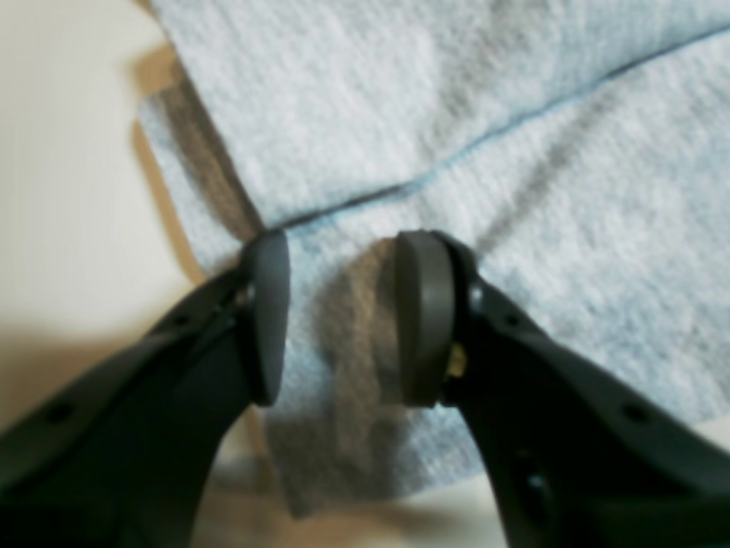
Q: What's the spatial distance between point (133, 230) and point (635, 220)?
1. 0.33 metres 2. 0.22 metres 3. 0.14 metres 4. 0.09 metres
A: 3.
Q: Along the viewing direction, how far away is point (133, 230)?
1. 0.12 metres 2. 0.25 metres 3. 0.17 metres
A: 1.
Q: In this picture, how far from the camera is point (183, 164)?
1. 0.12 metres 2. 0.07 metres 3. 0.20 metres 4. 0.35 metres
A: 1.
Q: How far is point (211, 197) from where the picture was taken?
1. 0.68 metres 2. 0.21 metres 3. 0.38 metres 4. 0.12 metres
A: 4.
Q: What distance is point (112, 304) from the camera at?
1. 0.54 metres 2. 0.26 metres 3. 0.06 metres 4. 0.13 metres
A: 4.
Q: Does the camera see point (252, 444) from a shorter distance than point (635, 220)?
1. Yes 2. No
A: 2.
